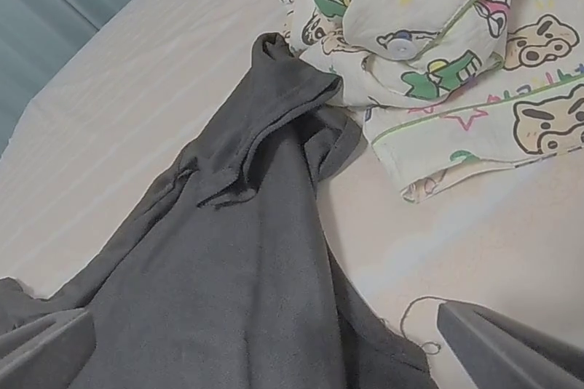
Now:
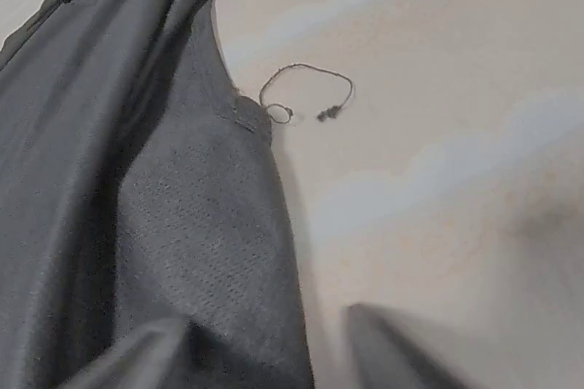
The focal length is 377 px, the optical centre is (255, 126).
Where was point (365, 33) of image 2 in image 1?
[472, 260]
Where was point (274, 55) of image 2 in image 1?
[402, 287]
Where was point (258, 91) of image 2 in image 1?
[398, 324]
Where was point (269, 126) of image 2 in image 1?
[424, 360]
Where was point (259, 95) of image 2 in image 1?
[400, 327]
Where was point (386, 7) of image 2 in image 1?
[482, 232]
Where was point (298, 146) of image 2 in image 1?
[444, 368]
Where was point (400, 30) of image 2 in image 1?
[499, 254]
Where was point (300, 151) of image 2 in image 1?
[447, 372]
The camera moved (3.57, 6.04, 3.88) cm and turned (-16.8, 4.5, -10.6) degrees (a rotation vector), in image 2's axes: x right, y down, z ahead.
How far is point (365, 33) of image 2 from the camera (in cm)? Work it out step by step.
Same point in image 1: (472, 260)
Lens distortion: too large to triangulate
Estimated depth: about 12.6 cm
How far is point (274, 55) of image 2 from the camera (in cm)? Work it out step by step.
Same point in image 1: (402, 287)
Lens distortion: too large to triangulate
Estimated depth: about 13.9 cm
